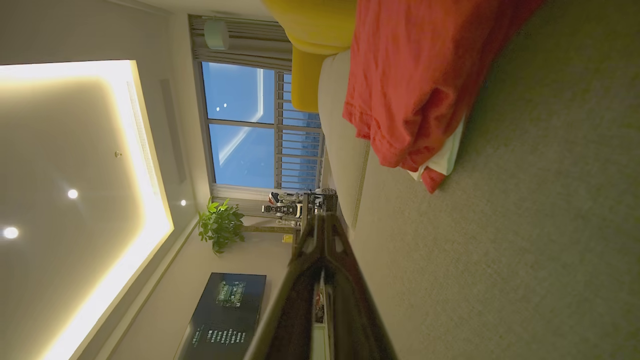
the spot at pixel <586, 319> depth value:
0.10 meters
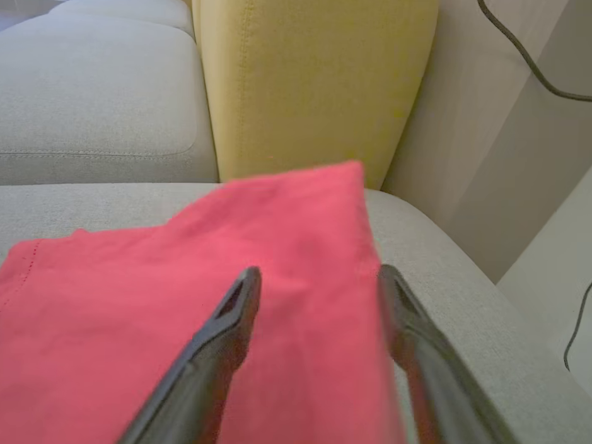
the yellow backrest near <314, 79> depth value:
0.38 meters
